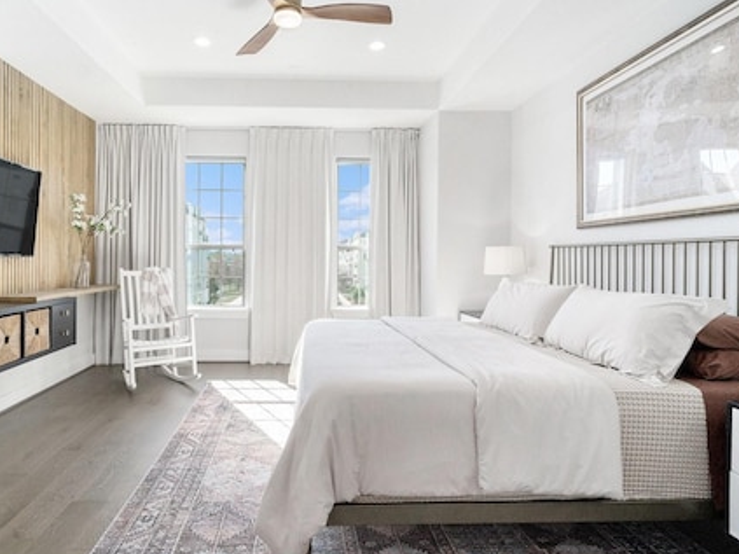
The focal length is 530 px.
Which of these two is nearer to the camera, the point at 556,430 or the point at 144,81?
the point at 556,430

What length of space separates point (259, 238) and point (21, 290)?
2.31 meters

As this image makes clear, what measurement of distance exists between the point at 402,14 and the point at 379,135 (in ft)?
6.48

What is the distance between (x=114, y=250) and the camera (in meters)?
5.21

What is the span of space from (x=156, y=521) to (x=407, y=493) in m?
1.10

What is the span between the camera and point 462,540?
6.94ft

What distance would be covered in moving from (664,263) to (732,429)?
1.32m

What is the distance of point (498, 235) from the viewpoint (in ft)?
16.7

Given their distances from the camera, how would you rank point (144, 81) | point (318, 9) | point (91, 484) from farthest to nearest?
point (144, 81), point (318, 9), point (91, 484)

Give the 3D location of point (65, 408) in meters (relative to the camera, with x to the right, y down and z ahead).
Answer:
(-2.20, 0.95, 3.62)

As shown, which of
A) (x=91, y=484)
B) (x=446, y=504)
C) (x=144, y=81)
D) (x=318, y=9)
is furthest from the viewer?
(x=144, y=81)

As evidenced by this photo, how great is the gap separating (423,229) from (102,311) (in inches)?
135

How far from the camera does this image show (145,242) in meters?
5.28

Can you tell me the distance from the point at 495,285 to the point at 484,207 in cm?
75

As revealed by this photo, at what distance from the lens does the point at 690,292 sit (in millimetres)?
2835

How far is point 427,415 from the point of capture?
5.93ft

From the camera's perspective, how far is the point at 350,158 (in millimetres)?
5725

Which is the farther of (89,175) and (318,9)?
(89,175)

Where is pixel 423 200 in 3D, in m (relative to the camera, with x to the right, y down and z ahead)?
(0.54, -0.80, 5.57)

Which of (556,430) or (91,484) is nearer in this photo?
(556,430)

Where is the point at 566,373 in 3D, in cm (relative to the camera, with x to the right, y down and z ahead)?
(72, 35, 203)

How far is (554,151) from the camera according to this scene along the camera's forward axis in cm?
430

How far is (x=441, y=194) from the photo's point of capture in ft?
16.4
